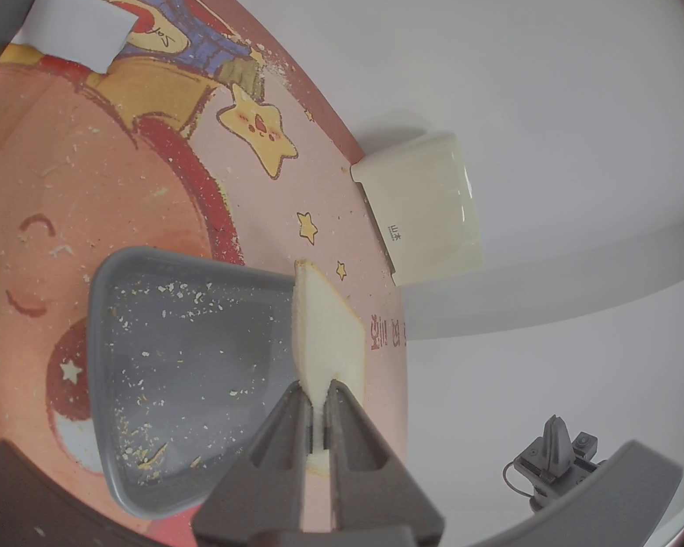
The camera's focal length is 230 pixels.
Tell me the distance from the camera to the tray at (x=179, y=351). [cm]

The camera is 8.1 centimetres from the tray at (x=179, y=351).

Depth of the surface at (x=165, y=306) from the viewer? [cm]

7.9 centimetres, roughly.

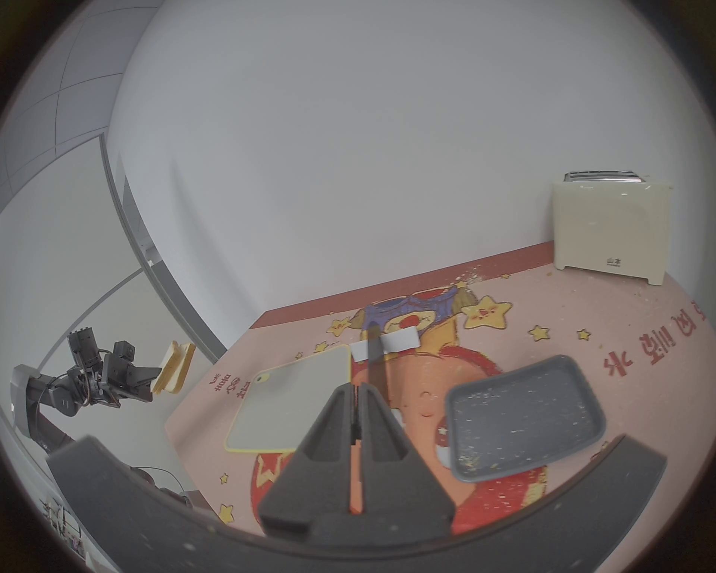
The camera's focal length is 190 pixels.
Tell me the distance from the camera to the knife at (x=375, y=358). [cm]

The camera is 26.3 centimetres from the knife at (x=375, y=358).

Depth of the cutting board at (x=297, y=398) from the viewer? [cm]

29.9 centimetres, roughly.

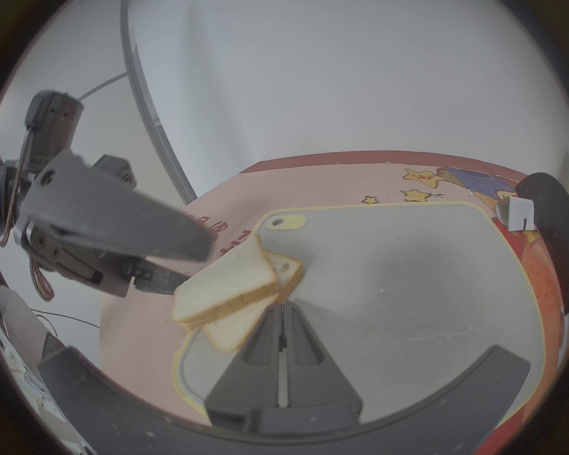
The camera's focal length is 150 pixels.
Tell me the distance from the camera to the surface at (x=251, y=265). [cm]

The camera is 9.8 centimetres from the surface at (x=251, y=265).

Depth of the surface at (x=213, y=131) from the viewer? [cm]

59.8 centimetres, roughly.

